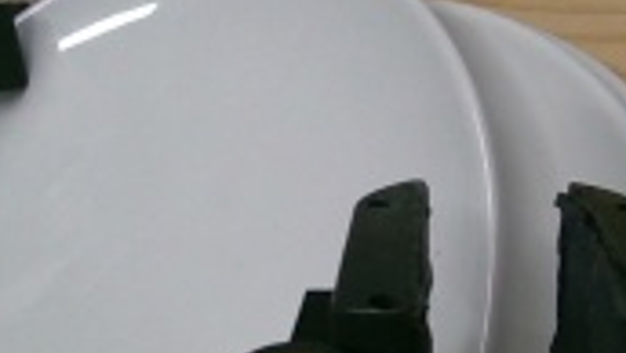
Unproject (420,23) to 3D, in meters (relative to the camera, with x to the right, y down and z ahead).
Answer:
(0.022, -0.031, 0.160)

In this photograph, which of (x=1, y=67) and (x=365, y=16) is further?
(x=1, y=67)

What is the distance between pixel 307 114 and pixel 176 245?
0.049 m

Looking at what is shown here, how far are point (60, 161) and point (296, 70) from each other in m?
0.080

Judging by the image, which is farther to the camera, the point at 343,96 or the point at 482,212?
the point at 343,96

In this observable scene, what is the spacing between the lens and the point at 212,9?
21.7 cm

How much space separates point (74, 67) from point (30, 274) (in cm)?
5.9

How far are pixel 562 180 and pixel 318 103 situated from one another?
77 millimetres

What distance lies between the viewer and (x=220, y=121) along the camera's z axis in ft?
0.693

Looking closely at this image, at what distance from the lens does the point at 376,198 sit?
10.0 centimetres

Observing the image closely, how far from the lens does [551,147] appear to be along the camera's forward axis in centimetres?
13.4

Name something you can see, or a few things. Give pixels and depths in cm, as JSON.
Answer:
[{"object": "top plate", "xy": [114, 242], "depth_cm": 22.0}]

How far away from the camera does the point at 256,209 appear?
19.6cm

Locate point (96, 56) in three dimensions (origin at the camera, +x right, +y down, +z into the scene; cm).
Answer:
(-5.9, -3.3, 23.5)

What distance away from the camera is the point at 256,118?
0.204 meters

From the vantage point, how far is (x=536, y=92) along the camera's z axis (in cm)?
14.7

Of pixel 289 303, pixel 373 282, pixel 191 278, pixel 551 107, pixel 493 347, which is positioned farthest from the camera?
pixel 191 278

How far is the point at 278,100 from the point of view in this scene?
0.657 feet
